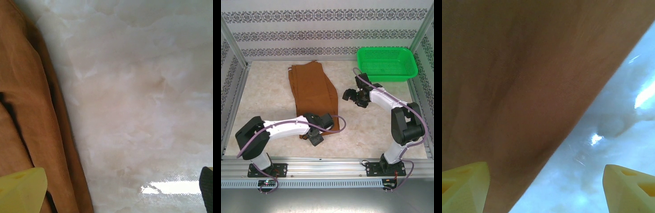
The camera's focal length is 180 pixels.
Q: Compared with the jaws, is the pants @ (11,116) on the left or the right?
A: left
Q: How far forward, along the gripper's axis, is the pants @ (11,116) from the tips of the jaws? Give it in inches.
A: 3.4 inches
